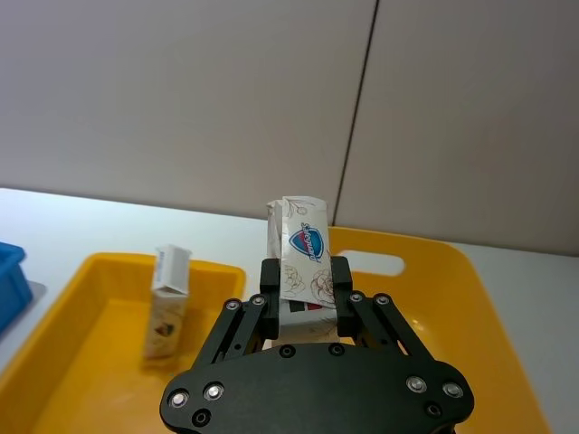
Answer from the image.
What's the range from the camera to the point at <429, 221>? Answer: Close to 22.6 inches.
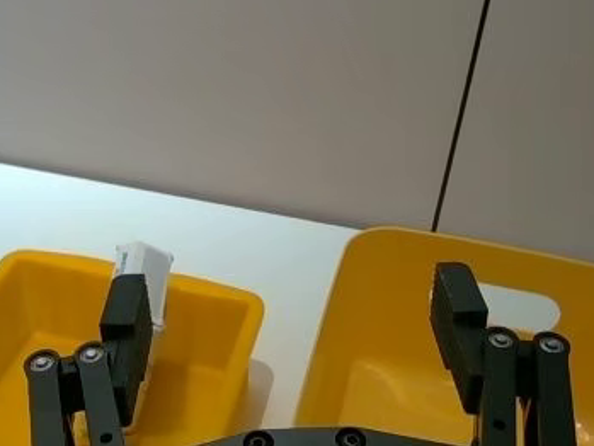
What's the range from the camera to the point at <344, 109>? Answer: Close to 21.4 inches.
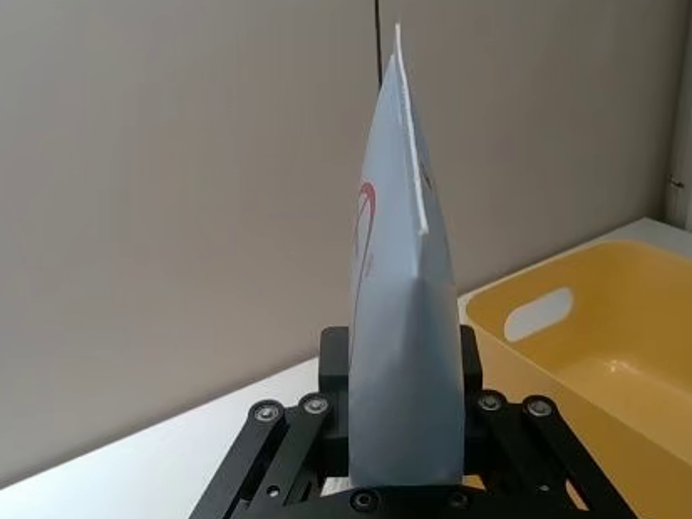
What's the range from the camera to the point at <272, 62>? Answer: Close to 19.3 inches.
